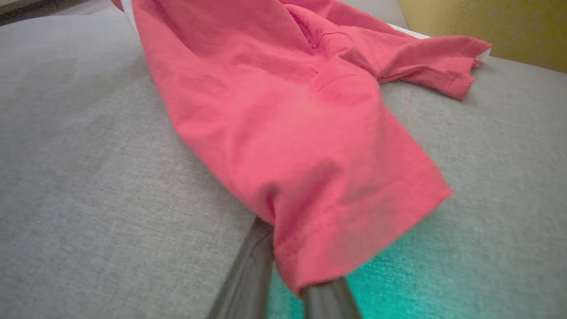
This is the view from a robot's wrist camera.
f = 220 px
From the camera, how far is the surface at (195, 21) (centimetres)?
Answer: approximately 16.3 centimetres
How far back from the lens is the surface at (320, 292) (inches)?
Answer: approximately 2.4 inches
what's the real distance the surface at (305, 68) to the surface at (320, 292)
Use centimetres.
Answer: approximately 15.4 centimetres
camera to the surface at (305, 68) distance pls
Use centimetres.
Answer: approximately 16.4 centimetres
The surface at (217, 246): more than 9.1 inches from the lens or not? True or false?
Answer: false
